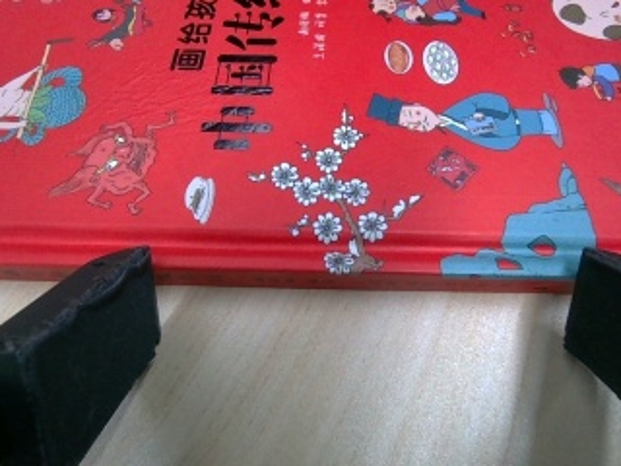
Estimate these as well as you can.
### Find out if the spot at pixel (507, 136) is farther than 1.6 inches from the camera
Yes.

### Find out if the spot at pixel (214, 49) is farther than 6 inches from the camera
No.

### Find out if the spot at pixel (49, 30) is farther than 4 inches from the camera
Yes.

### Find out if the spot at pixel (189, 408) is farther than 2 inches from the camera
Yes.

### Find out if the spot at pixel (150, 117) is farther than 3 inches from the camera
Yes.

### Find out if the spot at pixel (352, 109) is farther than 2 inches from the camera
Yes.

